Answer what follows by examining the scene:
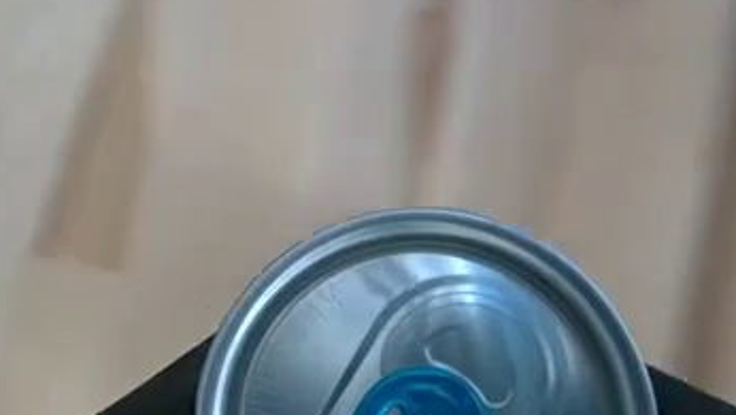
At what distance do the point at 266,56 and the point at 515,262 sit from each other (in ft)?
0.555

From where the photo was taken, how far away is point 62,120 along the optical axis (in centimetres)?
22.8

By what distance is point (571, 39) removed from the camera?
0.226 meters

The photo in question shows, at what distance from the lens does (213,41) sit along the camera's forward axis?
0.750 feet

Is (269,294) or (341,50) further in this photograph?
(341,50)

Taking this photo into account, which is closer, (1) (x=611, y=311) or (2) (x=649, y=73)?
(1) (x=611, y=311)

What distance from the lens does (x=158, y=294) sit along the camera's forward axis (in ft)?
0.734

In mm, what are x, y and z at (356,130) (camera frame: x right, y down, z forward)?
(-4, -24, 226)

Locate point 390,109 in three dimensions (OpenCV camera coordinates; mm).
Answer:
(7, -31, 226)

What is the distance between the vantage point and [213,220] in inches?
8.86

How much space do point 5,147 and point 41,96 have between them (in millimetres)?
21

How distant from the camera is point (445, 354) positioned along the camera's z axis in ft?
0.243

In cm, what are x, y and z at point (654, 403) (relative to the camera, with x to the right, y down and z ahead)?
(3.0, 2.1, 7.2)

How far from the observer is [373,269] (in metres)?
0.077

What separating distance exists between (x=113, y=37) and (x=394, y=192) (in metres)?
0.106

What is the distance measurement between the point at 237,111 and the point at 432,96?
0.064m

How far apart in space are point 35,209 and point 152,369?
0.065 metres

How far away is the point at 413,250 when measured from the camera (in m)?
0.077

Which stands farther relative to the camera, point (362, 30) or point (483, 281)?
point (362, 30)

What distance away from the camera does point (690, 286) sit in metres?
0.221

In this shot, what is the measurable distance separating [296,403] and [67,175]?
180 millimetres
